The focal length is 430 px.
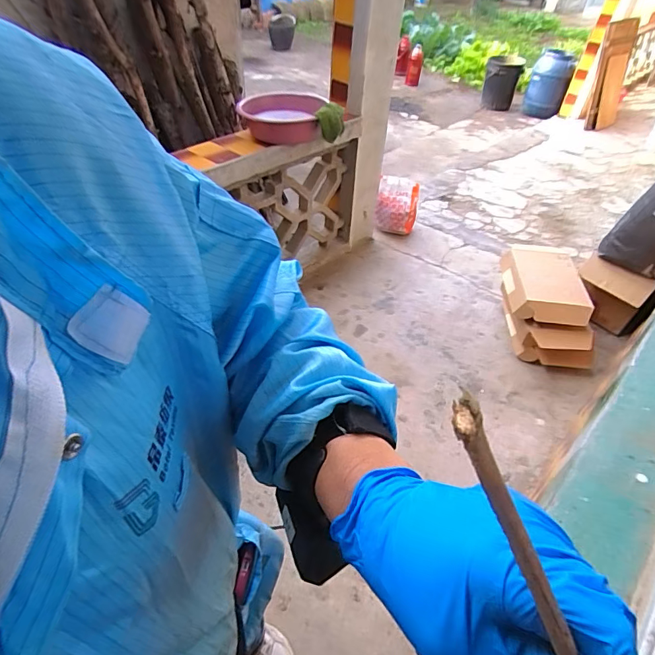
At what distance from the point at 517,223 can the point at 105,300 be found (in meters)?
2.821

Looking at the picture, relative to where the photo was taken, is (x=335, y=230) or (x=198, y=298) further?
(x=335, y=230)

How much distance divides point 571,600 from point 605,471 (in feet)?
1.052

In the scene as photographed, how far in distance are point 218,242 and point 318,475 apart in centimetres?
15.5

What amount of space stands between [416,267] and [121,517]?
2.196 meters

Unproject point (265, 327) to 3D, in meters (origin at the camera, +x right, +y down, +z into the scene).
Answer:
(-0.040, 0.000, 0.280)

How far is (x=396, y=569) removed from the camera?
0.185 meters

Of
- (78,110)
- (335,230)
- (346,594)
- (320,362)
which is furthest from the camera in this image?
(335,230)

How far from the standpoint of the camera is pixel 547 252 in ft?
6.111

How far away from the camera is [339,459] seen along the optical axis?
242 millimetres

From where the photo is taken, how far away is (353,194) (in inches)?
83.07

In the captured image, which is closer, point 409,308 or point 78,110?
point 78,110

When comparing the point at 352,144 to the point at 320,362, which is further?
the point at 352,144

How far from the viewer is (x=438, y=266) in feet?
7.371

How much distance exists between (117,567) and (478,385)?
169.6 cm

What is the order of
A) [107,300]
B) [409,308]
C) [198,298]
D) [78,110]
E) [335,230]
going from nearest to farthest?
[107,300]
[78,110]
[198,298]
[409,308]
[335,230]

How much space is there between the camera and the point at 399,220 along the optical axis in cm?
236.7

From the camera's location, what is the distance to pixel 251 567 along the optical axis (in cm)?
47.3

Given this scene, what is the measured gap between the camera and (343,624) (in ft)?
3.731

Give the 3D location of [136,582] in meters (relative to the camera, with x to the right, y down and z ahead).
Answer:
(-0.088, 0.118, 0.198)

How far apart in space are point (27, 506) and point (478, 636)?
0.164 metres

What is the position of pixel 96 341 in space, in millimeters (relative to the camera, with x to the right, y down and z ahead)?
(-89, 5, 165)

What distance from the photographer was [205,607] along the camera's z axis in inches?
11.60
